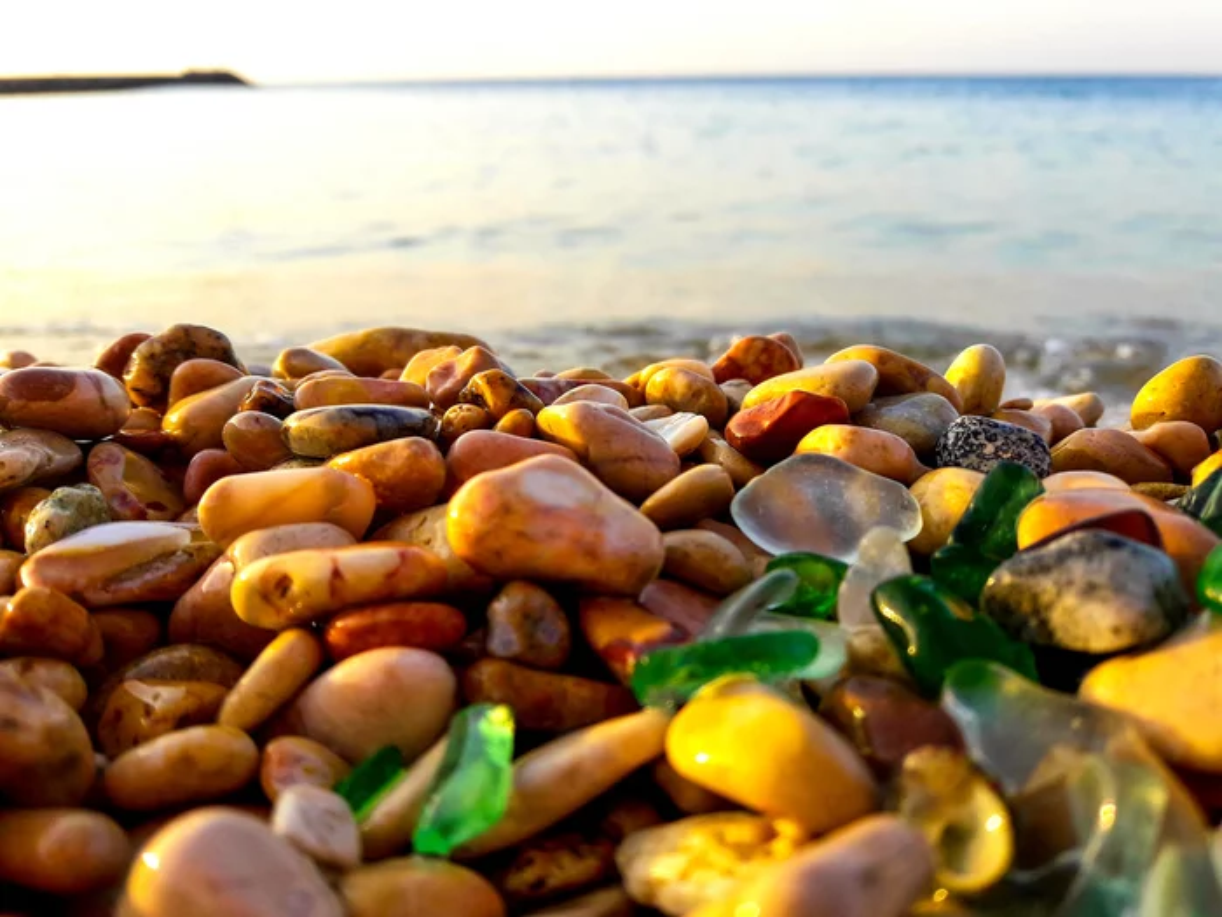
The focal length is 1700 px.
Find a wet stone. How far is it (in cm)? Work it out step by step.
Pixel: (1088, 594)
Edges: (981, 594), (1184, 594)
Apparent span = 1184 − 981 = 203 px
Physical span ≈ 2.4 cm
Distance = focal length × physical span ÷ apparent span = 1700 × 2.4 ÷ 203 = 20.1 cm
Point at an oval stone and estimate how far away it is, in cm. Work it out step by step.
Pixel: (554, 528)
Edges: (451, 505), (664, 552)
Apparent span = √((664 − 451)² + (552 − 505)²) = 218 px
Physical span ≈ 2.8 cm
Distance = focal length × physical span ÷ apparent span = 1700 × 2.8 ÷ 218 = 21.8 cm
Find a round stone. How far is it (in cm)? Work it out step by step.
Pixel: (992, 446)
Edges: (938, 441), (1050, 453)
Apparent span = √((1050 − 938)² + (453 − 441)²) = 113 px
Physical span ≈ 1.8 cm
Distance = focal length × physical span ÷ apparent span = 1700 × 1.8 ÷ 113 = 27.1 cm
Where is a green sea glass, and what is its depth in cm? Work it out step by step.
Pixel: (720, 661)
Edges: (632, 682), (817, 643)
Apparent span = √((817 − 632)² + (682 − 643)²) = 189 px
Physical span ≈ 2.2 cm
Distance = focal length × physical span ÷ apparent span = 1700 × 2.2 ÷ 189 = 19.8 cm
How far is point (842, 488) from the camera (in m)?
0.25
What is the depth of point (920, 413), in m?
0.30
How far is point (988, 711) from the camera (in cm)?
18.8
